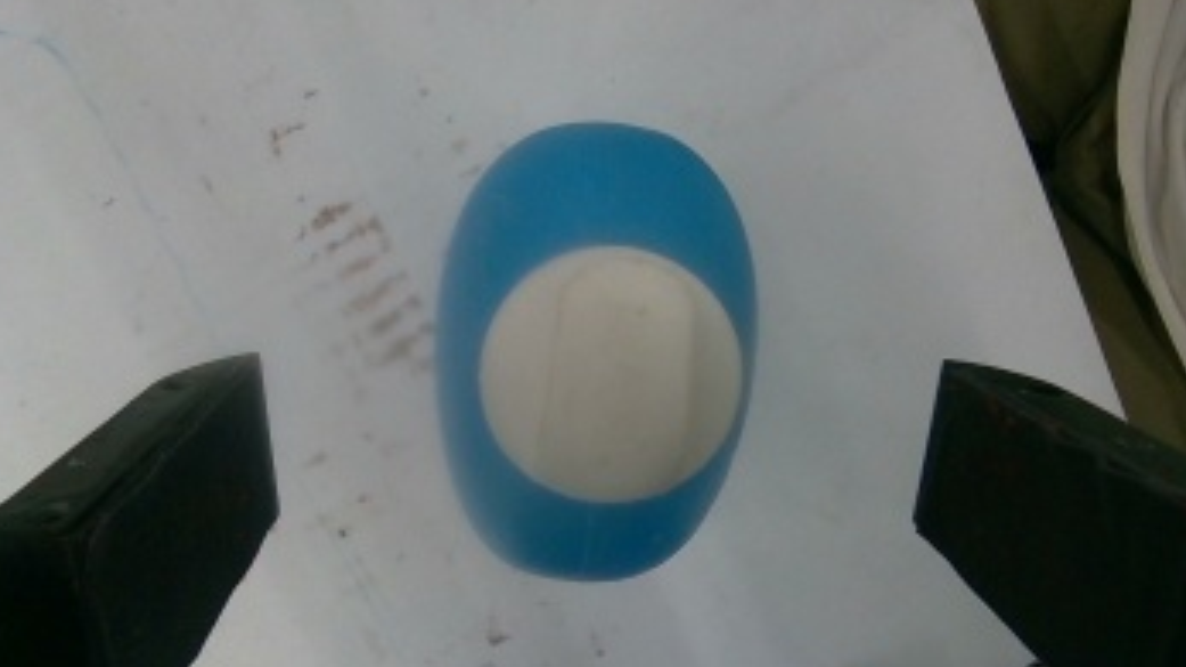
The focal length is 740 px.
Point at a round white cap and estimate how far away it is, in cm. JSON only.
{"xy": [613, 374], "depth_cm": 9.5}
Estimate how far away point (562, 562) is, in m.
0.135
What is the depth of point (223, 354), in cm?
31.9
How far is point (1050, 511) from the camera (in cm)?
7.5
